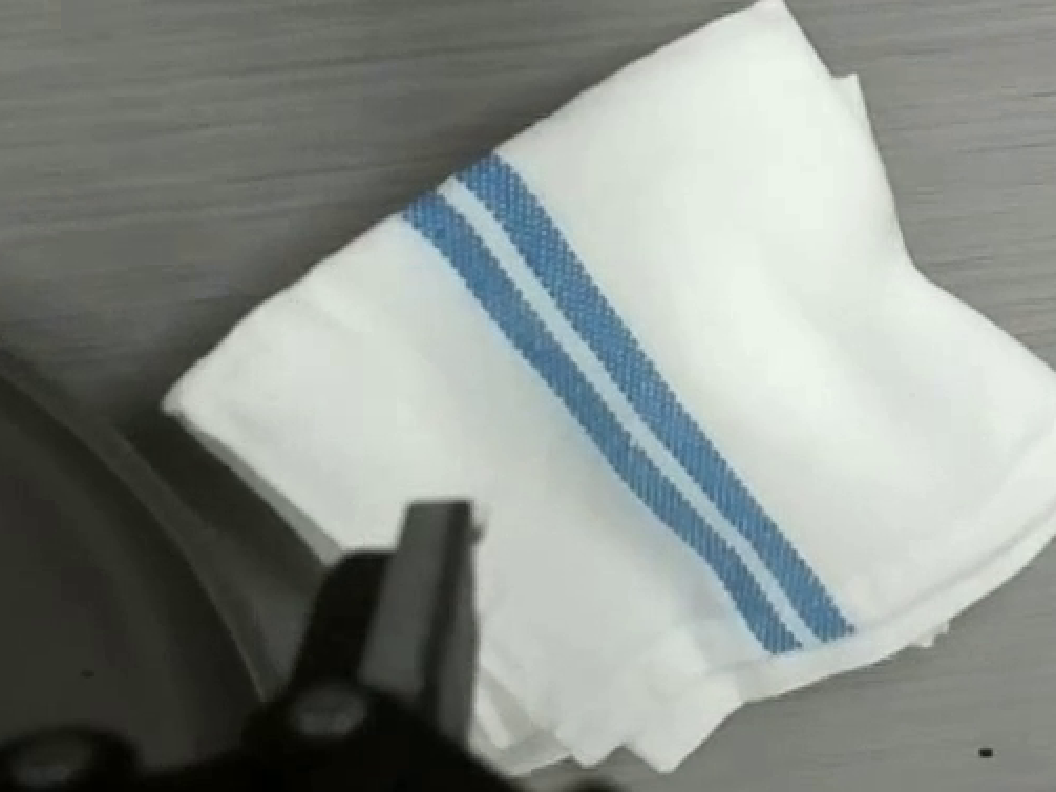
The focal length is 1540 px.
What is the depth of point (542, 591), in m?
0.38
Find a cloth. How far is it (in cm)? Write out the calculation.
Position in the image: (641, 347)
Opposite edges: (457, 174), (838, 671)
Span in the image = √((838 - 457)² + (671 - 174)²) = 626 px
Actual span ≈ 15.2 cm
Distance from the camera = focal length · actual span / span in the image = 1540 · 15.2 / 626 = 37.4 cm
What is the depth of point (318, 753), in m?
0.11
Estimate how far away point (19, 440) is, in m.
0.37
